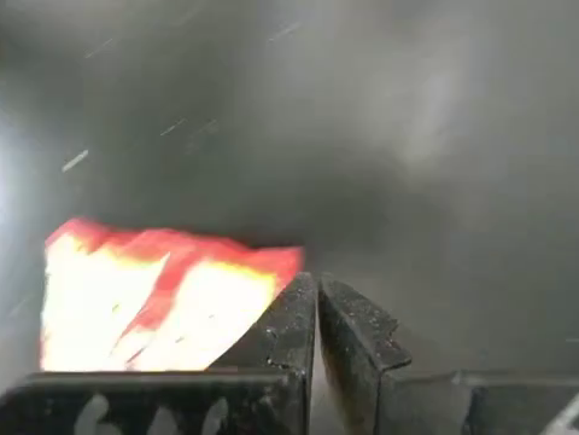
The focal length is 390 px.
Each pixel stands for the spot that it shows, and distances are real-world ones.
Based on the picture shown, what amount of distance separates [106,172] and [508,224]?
19.3 cm

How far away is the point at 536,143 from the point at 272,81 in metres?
0.122

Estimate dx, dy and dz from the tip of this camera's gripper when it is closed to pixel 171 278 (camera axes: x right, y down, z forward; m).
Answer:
(-0.059, 0.007, 0.061)

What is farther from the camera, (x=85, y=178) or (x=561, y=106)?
(x=85, y=178)

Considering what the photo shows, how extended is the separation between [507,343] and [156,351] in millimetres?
161

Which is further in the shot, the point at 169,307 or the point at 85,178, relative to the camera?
the point at 85,178

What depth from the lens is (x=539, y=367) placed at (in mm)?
185

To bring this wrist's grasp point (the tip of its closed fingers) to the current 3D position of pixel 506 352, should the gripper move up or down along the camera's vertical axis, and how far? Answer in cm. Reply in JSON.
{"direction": "down", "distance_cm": 4.3}

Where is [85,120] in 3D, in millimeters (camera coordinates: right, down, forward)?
(-102, -48, 191)

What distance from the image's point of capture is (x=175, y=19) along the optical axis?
183 millimetres

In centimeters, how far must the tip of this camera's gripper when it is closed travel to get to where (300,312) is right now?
3.1

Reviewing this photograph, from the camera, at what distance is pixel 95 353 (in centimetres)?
17.3

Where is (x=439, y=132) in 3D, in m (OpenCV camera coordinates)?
(0.068, -0.038, 0.178)

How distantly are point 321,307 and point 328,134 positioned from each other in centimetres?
11.1

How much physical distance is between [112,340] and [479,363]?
0.561ft

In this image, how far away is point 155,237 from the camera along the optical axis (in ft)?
0.601

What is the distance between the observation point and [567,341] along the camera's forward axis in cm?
18.2

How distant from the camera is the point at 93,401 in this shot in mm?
35

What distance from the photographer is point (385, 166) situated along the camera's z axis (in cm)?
18.2

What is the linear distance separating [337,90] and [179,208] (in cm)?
9.4

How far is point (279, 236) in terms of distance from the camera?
7.43 inches

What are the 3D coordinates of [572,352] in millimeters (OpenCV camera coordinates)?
(131, 63, 183)

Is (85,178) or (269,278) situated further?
(85,178)

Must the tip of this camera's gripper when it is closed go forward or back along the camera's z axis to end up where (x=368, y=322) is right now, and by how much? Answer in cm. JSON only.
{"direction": "back", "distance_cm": 3.5}

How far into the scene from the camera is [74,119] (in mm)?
192
